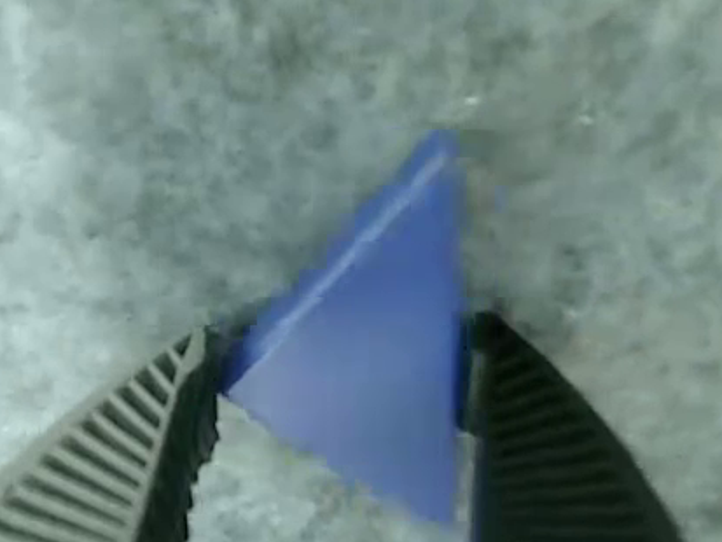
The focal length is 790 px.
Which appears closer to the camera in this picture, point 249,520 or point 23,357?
point 23,357

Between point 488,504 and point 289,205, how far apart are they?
0.04 metres

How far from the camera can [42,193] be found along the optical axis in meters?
0.10

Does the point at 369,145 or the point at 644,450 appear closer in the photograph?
the point at 369,145

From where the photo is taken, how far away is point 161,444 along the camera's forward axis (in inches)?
3.76

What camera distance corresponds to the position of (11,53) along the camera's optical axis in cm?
9.1

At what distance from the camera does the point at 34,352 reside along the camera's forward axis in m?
0.11

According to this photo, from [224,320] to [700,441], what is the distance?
81mm

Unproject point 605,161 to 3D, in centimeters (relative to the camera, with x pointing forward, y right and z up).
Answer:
(10.9, 3.3, 1.5)

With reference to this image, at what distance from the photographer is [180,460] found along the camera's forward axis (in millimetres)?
100

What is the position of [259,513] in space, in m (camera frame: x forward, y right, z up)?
(0.133, -0.017, -0.041)

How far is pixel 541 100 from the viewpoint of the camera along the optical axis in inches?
4.06

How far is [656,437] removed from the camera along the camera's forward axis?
5.29 inches

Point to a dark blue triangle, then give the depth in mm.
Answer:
(367,364), 110 mm

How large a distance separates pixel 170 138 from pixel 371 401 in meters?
0.05

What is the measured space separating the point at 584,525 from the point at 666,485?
0.198ft

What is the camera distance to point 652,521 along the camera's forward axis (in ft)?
0.29

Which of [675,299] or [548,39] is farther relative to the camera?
[675,299]
